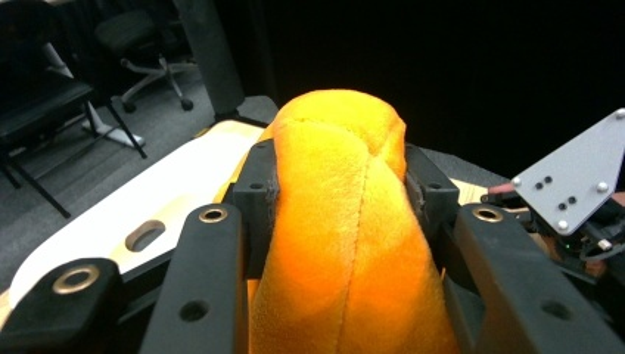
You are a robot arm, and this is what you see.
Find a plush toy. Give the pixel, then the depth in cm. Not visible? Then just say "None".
<347, 221>, 7.8cm
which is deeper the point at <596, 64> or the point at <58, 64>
The point at <58, 64> is farther.
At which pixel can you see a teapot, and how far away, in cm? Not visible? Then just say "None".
None
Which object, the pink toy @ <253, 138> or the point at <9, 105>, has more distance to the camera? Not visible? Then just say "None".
None
